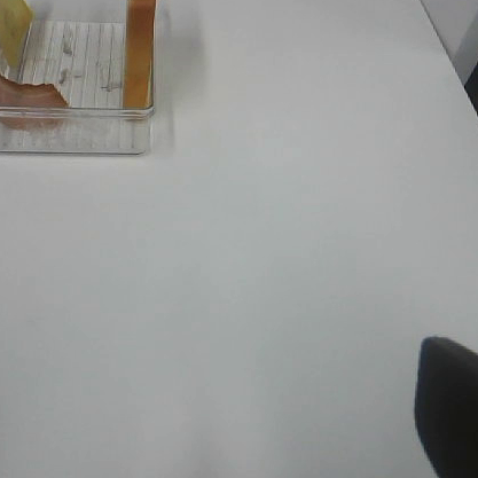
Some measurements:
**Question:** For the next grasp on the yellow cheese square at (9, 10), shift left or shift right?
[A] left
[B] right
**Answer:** A

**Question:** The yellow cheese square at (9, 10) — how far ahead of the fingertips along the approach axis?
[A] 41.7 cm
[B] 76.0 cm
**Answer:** A

